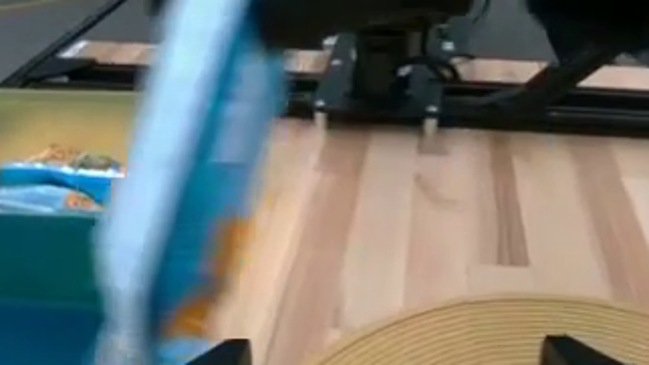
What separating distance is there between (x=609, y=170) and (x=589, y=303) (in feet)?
0.633

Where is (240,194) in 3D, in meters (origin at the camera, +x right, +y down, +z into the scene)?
(-0.017, 0.003, 0.135)

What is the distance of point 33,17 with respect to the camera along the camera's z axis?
3.773 meters

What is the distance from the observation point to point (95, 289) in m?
0.420

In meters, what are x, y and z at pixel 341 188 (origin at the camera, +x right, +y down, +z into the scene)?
(0.015, 0.006, 0.554)

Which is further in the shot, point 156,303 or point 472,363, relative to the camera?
point 472,363

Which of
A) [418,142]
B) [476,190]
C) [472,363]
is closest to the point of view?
[472,363]

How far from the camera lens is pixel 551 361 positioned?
0.098 m

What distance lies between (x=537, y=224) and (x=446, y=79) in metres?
0.217

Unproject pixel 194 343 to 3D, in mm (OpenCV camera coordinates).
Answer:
(-28, 34, 137)

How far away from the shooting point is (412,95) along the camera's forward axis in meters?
0.646

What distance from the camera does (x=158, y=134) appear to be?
0.122 meters

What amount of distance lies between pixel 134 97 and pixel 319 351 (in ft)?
0.968

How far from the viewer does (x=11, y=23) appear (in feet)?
12.077

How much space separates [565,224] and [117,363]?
0.433m

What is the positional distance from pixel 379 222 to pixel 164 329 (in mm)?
385

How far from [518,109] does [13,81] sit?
0.514 m

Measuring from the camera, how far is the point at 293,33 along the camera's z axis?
0.136 meters

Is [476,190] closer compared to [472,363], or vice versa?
[472,363]

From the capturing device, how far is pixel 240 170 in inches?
5.25

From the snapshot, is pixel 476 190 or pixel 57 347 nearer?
pixel 57 347

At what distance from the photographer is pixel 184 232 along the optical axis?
127mm

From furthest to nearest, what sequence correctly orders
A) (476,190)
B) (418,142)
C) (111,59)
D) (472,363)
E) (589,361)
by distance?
1. (111,59)
2. (418,142)
3. (476,190)
4. (472,363)
5. (589,361)
